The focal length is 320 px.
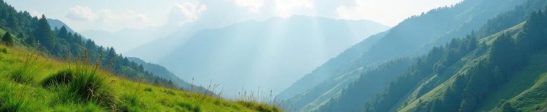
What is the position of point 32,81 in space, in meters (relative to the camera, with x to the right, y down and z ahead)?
(-5.01, 0.52, 6.63)

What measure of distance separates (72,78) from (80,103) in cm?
84

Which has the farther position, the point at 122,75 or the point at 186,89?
the point at 186,89

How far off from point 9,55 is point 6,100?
21.2ft

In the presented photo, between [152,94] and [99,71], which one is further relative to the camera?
[152,94]

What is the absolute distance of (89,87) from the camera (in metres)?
6.55

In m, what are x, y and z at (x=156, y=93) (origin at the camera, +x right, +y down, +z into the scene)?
(-3.89, 1.24, 10.62)

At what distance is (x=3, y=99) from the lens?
4707 millimetres

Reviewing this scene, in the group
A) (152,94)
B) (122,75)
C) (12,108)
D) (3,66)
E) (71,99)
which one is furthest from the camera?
(122,75)

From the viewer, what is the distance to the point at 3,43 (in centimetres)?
1241

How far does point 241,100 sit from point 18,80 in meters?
9.32

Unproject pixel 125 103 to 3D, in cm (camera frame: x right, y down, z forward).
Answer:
(-351, 111, 758)

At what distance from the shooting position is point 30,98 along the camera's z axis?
5262 millimetres

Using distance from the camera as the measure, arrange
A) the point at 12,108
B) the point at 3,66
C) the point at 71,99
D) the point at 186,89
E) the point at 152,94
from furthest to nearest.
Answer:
the point at 186,89 > the point at 152,94 > the point at 3,66 > the point at 71,99 > the point at 12,108

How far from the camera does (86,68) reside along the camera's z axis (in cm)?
663

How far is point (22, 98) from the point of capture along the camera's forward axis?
15.9 ft

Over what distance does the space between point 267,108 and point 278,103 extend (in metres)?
2.72

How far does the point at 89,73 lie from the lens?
6638 millimetres

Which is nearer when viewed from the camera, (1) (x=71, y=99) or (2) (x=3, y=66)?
(1) (x=71, y=99)

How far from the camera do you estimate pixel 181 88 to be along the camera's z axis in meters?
14.1

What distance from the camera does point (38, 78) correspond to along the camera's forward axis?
22.7 feet

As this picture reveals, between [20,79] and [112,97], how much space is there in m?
1.75

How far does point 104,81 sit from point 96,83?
8.3 inches
